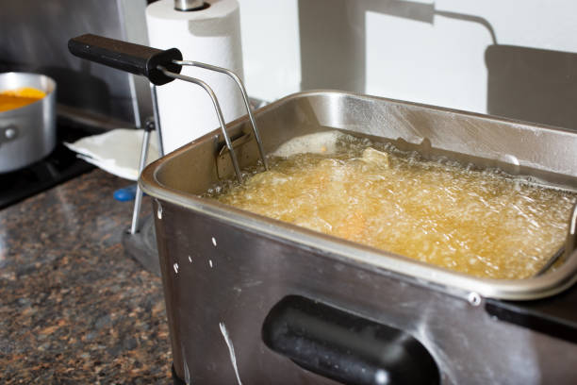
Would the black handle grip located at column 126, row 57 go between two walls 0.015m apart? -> no
